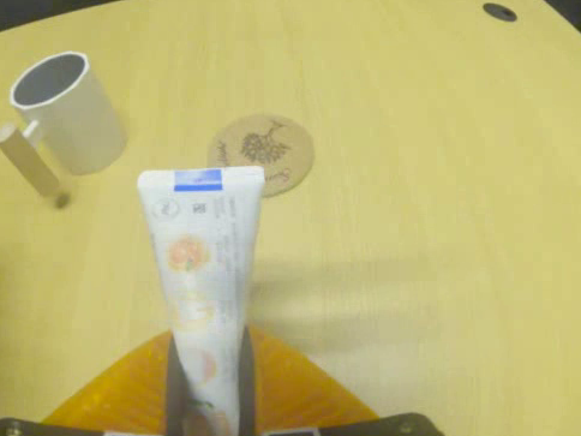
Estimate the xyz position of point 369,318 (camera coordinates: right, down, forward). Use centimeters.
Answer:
(5.6, 7.9, 25.6)

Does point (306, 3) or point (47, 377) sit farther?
point (306, 3)

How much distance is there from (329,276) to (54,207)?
9.81 inches

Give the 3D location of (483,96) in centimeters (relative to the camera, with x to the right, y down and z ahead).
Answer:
(21.6, -13.6, 36.4)

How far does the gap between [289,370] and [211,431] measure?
0.047 metres

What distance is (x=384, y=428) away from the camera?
8.0 cm

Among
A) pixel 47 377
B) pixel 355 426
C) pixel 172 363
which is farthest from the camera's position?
pixel 47 377

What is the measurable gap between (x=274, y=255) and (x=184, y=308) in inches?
6.57

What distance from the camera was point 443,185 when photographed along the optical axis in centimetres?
31.1

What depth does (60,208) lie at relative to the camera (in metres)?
0.304

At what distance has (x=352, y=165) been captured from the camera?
326 millimetres

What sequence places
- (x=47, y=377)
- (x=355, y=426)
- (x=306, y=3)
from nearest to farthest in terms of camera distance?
(x=355, y=426) → (x=47, y=377) → (x=306, y=3)

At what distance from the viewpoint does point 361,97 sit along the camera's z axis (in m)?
0.370

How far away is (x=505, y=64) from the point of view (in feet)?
1.276

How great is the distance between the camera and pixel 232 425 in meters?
0.129

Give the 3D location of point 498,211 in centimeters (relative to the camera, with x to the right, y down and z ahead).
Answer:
(17.8, 0.1, 29.5)

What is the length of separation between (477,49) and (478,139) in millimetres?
176

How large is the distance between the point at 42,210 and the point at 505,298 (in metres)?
0.402

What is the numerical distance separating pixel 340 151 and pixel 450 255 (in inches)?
5.44

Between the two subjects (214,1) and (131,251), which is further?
(214,1)

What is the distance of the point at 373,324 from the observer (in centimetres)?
25.4

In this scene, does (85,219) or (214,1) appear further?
(214,1)

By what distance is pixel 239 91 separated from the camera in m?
0.382
